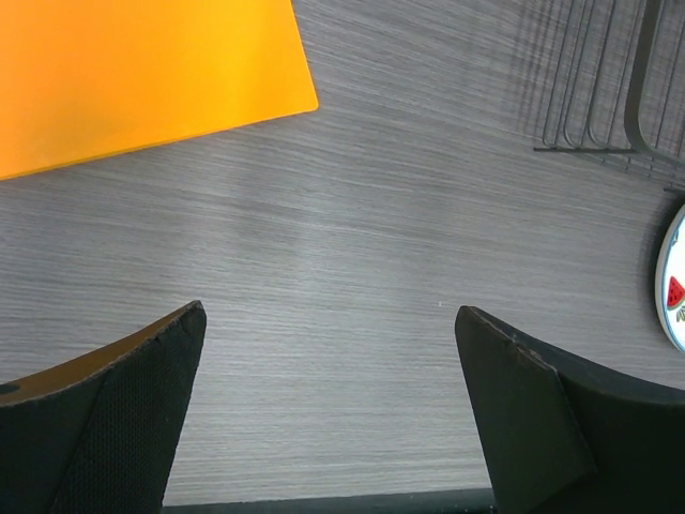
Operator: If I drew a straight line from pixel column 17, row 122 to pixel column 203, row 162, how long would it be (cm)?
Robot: 10.5
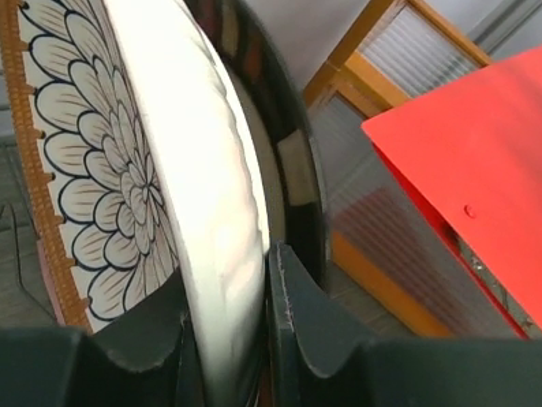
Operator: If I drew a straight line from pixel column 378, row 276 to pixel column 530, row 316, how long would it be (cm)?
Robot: 16.6
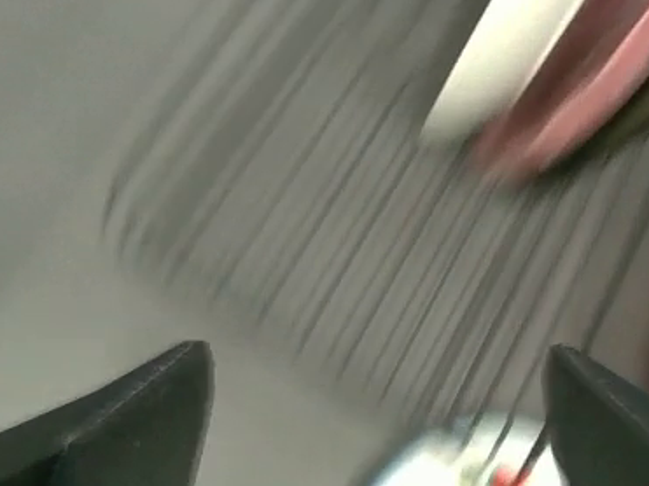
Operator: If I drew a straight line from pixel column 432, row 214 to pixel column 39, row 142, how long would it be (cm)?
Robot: 25.5
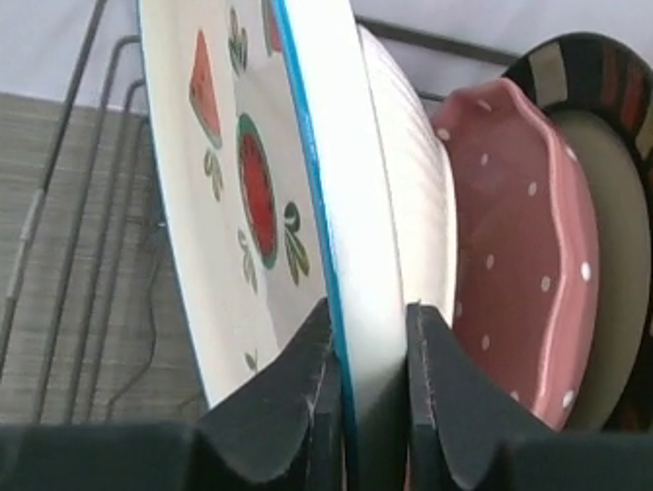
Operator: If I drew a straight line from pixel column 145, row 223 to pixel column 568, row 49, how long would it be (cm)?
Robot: 24.0
